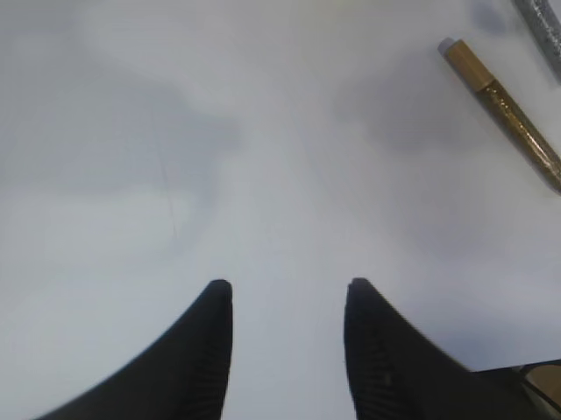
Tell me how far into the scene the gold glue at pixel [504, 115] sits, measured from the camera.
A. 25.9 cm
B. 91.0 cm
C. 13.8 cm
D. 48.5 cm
A
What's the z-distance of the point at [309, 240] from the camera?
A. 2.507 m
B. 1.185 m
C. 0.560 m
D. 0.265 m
D
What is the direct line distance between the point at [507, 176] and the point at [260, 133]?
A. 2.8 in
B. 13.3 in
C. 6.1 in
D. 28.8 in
C
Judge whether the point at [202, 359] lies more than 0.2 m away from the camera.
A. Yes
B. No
B
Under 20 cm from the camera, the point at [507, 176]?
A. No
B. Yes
A
